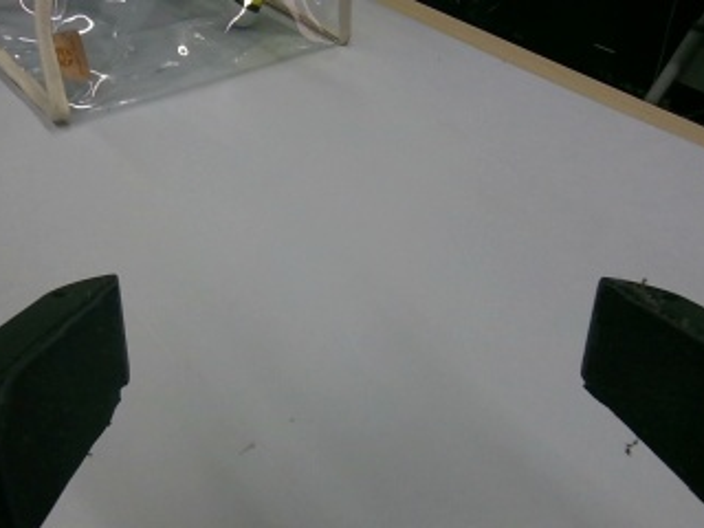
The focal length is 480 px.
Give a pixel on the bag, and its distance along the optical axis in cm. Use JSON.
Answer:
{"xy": [135, 42], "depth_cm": 36.4}

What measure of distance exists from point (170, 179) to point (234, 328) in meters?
0.109

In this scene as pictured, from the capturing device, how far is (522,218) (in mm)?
282

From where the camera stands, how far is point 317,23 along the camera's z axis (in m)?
0.419

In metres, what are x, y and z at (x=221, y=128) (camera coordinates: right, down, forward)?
(-0.084, -0.087, 0.302)

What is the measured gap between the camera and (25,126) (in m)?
0.276

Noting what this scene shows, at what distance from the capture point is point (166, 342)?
19.3cm

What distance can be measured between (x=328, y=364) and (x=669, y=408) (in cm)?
13.6

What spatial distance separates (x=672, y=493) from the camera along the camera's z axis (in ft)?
0.607

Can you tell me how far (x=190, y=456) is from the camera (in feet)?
0.539

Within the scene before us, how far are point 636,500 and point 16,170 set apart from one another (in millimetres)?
326

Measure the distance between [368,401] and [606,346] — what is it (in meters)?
0.116

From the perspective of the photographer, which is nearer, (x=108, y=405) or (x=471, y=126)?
(x=108, y=405)

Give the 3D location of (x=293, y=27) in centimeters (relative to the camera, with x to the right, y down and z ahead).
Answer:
(-5.2, -21.1, 42.1)

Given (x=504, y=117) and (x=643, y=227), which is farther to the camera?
(x=504, y=117)

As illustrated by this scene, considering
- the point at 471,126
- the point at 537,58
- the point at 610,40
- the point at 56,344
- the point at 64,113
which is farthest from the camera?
the point at 610,40

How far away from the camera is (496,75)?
1.335ft

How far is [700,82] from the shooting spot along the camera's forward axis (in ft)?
4.517
